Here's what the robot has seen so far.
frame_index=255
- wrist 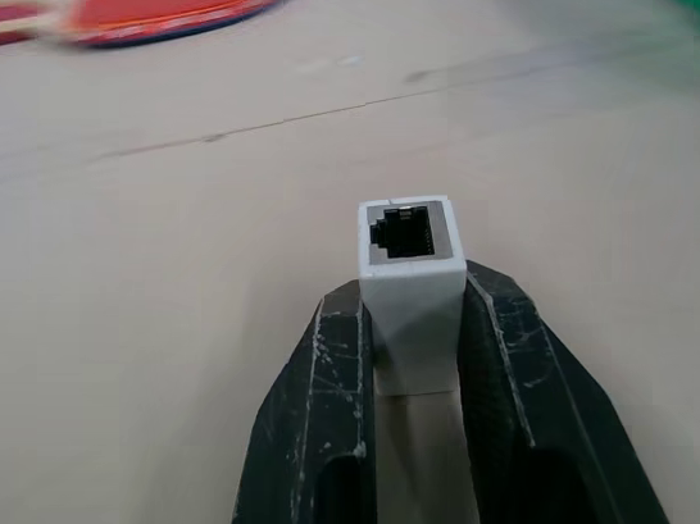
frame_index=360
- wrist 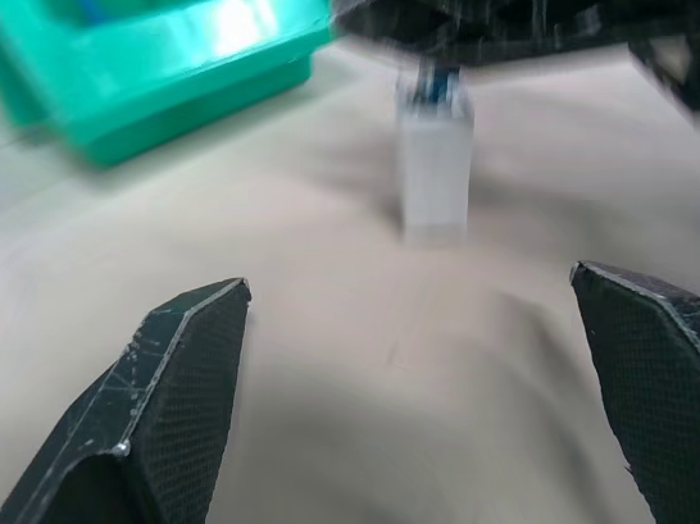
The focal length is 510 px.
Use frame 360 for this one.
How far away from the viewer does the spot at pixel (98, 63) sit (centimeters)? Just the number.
14.5

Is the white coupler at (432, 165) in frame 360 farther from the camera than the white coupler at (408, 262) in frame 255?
Yes.

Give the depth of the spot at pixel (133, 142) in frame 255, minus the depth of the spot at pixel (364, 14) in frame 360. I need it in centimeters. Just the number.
9.9

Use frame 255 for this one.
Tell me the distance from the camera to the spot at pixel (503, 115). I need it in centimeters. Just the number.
17.6

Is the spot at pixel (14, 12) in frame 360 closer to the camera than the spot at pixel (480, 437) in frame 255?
No.

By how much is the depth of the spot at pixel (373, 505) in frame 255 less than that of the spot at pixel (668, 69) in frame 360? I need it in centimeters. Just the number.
3.9

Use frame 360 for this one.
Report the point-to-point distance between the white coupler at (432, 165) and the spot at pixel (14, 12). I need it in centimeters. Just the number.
12.0

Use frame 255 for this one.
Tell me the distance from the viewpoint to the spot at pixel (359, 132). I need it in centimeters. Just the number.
18.1

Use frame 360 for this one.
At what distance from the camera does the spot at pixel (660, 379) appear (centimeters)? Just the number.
6.9

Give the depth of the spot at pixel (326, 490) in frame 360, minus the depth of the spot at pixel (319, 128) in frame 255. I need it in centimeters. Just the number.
-10.1

